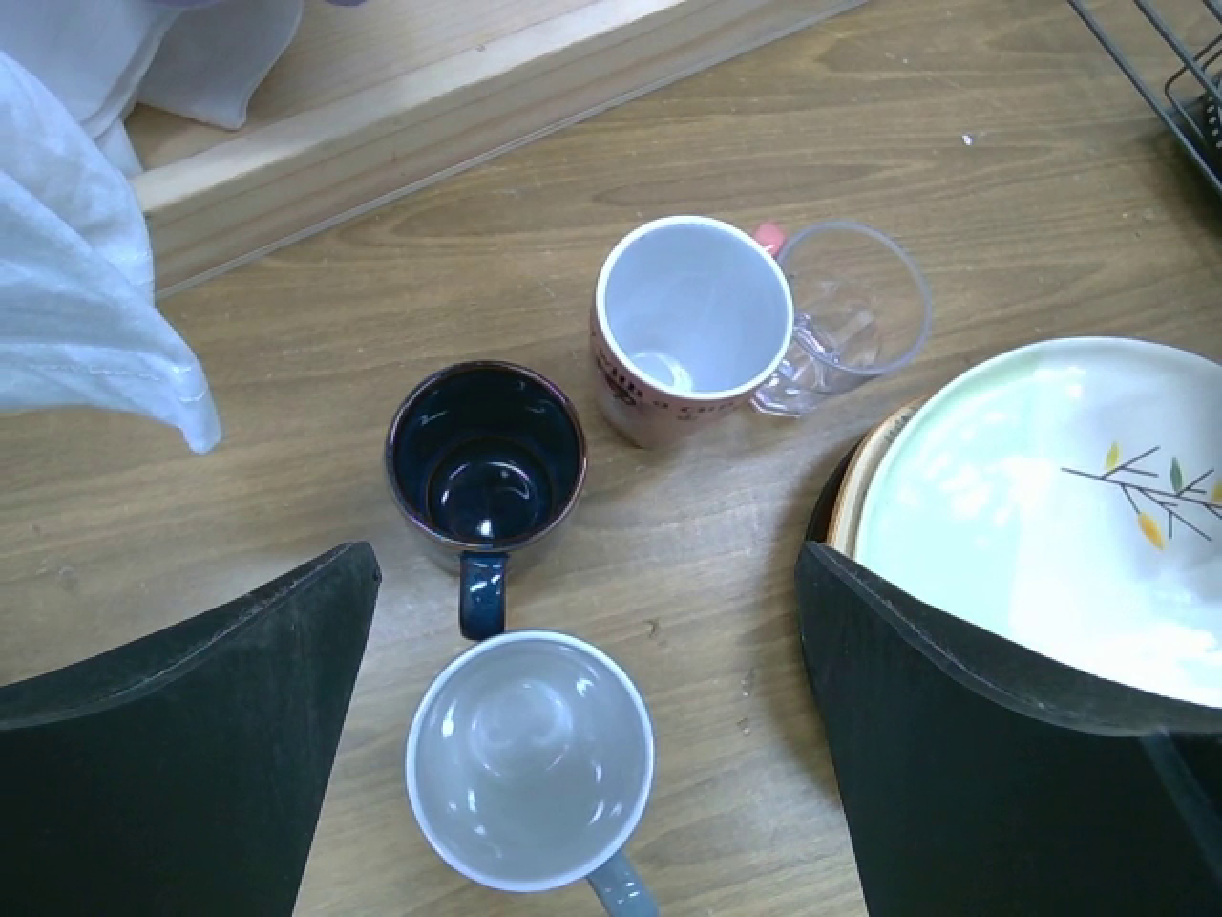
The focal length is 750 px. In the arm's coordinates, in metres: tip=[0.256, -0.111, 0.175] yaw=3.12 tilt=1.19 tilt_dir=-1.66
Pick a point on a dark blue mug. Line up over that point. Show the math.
Dark blue mug: at (487, 459)
Where the gripper would land: (544, 637)
Offset right in the image ≈ -0.024 m
Offset up in the image ≈ 0.067 m
Image right, in the arm's axes = (cos(yaw), sin(yaw)) = (cos(3.12), sin(3.12)) = (-1.000, 0.022)
Image up, in the arm's axes = (-sin(yaw), cos(yaw)) = (-0.022, -1.000)
Move = offset right × image right + offset up × image up = -0.024 × (-1.000, 0.022) + 0.067 × (-0.022, -1.000) = (0.023, -0.068) m
Target = tip + move = (0.256, -0.111) + (0.023, -0.068) = (0.279, -0.179) m
Distance to move = √(0.023² + (-0.068)²) = 0.072 m
Lined up before the move (within 0.02 m)? 0.072 ≥ 0.02, so no
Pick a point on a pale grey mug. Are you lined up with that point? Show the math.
Pale grey mug: at (531, 761)
Where the gripper would land: (544, 637)
Offset right in the image ≈ -0.004 m
Offset up in the image ≈ -0.046 m
Image right, in the arm's axes = (cos(yaw), sin(yaw)) = (cos(3.12), sin(3.12)) = (-1.000, 0.022)
Image up, in the arm's axes = (-sin(yaw), cos(yaw)) = (-0.022, -1.000)
Move = offset right × image right + offset up × image up = -0.004 × (-1.000, 0.022) + (-0.046) × (-0.022, -1.000) = (0.005, 0.046) m
Target = tip + move = (0.256, -0.111) + (0.005, 0.046) = (0.261, -0.065) m
Distance to move = √(0.005² + 0.046²) = 0.046 m
Lined up (within 0.02 m)? 0.046 ≥ 0.02, so no
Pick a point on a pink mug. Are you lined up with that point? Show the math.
Pink mug: at (692, 335)
Where the gripper would land: (544, 637)
Offset right in the image ≈ 0.057 m
Offset up in the image ≈ 0.120 m
Image right, in the arm's axes = (cos(yaw), sin(yaw)) = (cos(3.12), sin(3.12)) = (-1.000, 0.022)
Image up, in the arm's axes = (-sin(yaw), cos(yaw)) = (-0.022, -1.000)
Move = offset right × image right + offset up × image up = 0.057 × (-1.000, 0.022) + 0.120 × (-0.022, -1.000) = (-0.060, -0.119) m
Target = tip + move = (0.256, -0.111) + (-0.060, -0.119) = (0.196, -0.230) m
Distance to move = √((-0.060)² + (-0.119)²) = 0.133 m
Lined up (within 0.02 m)? 0.133 ≥ 0.02, so no
